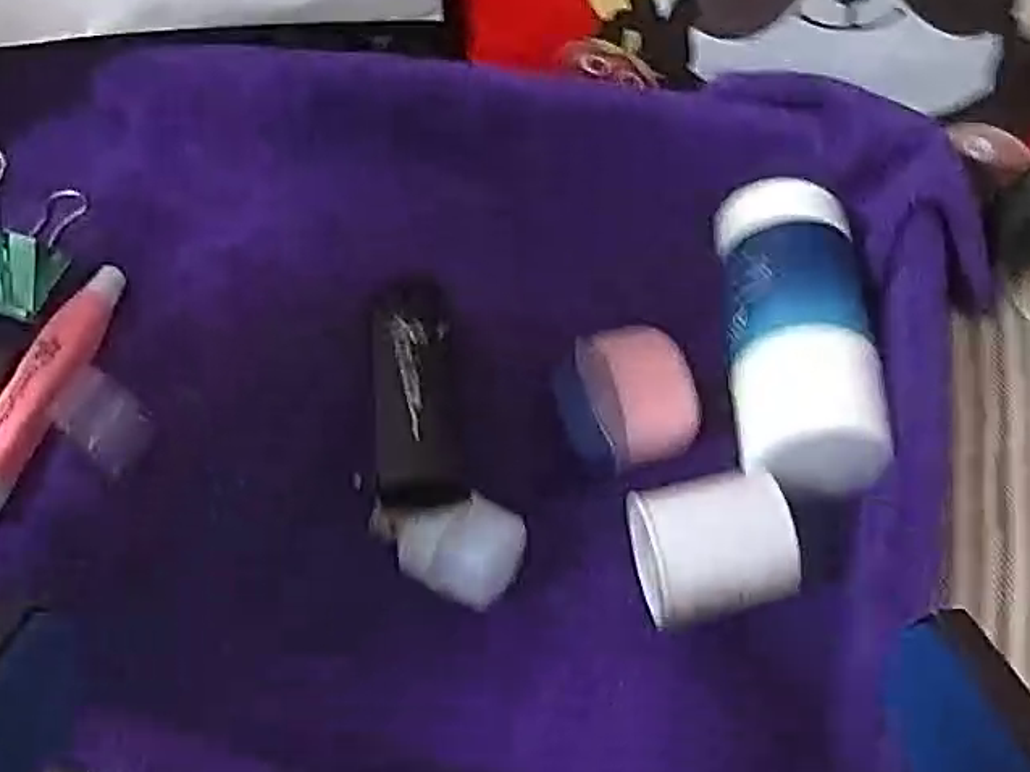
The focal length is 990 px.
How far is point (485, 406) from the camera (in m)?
0.255
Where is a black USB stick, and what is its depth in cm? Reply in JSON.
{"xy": [415, 406], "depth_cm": 22.7}
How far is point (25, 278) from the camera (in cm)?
28.4
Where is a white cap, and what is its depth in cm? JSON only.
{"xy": [714, 551], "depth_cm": 19.8}
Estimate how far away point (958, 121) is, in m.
0.264
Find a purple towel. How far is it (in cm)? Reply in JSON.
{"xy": [302, 688], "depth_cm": 21.5}
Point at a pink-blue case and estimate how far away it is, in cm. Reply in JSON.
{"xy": [633, 398], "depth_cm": 23.1}
